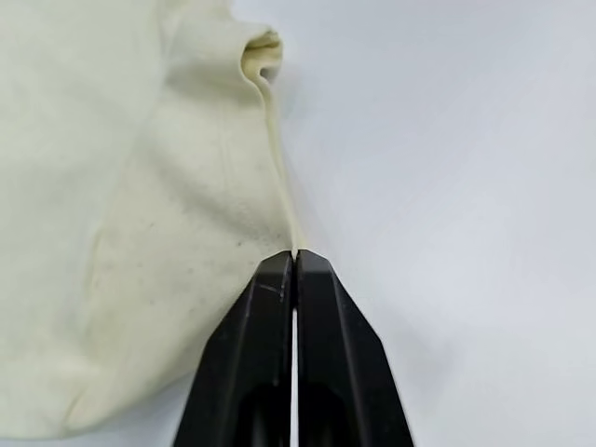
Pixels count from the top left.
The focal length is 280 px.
Input: Where along the depth axis is pixel (88, 387), counting from the camera? Use millimetres.
Output: 125
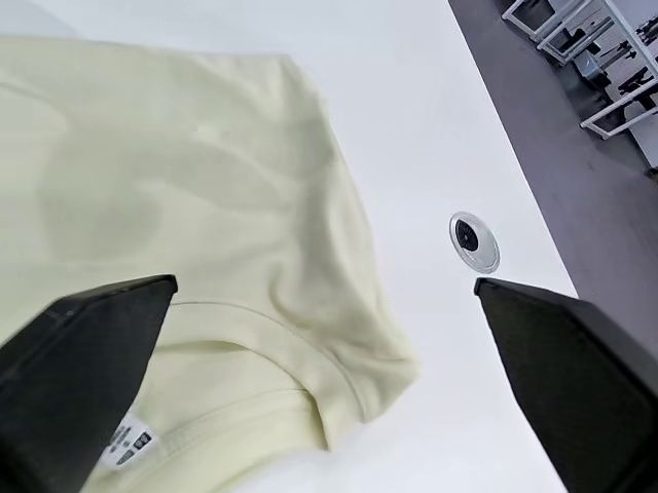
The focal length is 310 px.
Input: Where along the depth axis is pixel (163, 281), counting from the camera? Use millimetres.
Output: 93
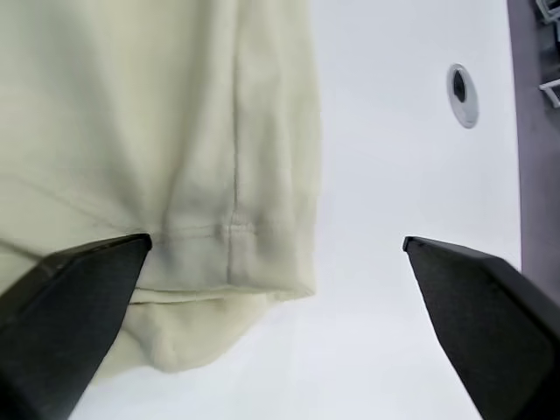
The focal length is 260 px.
Input: Where along the depth axis is pixel (93, 50), counting from the camera? Use millimetres.
Output: 85
